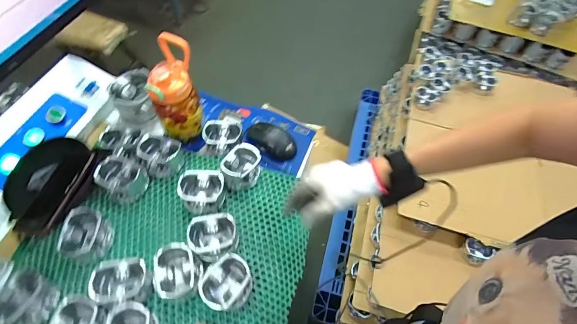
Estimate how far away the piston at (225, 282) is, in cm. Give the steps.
Opposite edges: (226, 253), (226, 311)
True size ≈ 8.8 cm
Size in pixels = 311 − 253 = 58 px
Focal length ≈ 320 px
Depth = focal length × true size ÷ size in pixels = 320 × 8.8 ÷ 58 = 48.6 cm
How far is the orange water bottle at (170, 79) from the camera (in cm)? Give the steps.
Opposite edges: (161, 31), (184, 142)
True size ≈ 21.0 cm
Size in pixels = √((184 − 161)² + (142 − 31)²) = 113 px
Depth = focal length × true size ÷ size in pixels = 320 × 21.0 ÷ 113 = 59.5 cm
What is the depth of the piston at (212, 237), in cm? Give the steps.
Opposite edges: (186, 237), (238, 237)
True size ≈ 8.5 cm
Size in pixels = 238 − 186 = 52 px
Depth = focal length × true size ÷ size in pixels = 320 × 8.5 ÷ 52 = 52.3 cm
